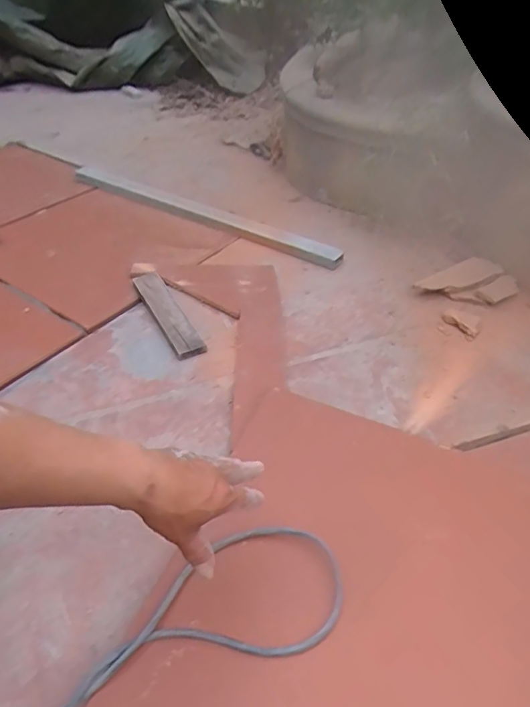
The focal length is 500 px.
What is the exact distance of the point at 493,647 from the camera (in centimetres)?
53.7

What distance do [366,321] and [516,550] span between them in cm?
49.6

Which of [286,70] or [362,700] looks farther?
[286,70]

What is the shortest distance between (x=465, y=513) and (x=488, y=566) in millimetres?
72

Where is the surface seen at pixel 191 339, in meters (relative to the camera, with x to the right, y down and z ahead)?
(-0.132, -0.026, 0.903)

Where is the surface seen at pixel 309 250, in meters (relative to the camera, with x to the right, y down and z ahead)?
(0.105, -0.243, 1.178)

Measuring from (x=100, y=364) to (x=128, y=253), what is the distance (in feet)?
1.350

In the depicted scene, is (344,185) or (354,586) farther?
(344,185)

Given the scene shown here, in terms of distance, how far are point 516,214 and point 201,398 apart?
0.794 metres

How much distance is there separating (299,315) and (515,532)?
53.6 centimetres

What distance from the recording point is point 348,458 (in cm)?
70.5

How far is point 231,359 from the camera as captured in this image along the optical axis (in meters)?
0.892

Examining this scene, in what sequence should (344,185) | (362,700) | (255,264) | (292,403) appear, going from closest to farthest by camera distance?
(362,700)
(292,403)
(255,264)
(344,185)

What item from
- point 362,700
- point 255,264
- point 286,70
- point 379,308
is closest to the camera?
point 362,700

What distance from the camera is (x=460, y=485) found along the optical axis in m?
0.692

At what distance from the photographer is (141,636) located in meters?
0.525

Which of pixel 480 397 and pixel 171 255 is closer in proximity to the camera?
pixel 480 397

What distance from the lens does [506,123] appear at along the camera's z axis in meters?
1.033

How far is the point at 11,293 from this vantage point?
3.364 feet

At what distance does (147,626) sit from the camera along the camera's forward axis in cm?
53.0

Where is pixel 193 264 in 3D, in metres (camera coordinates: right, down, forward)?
(-0.161, -0.201, 1.127)

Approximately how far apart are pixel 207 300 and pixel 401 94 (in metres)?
0.898

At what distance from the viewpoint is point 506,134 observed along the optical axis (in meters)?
1.038
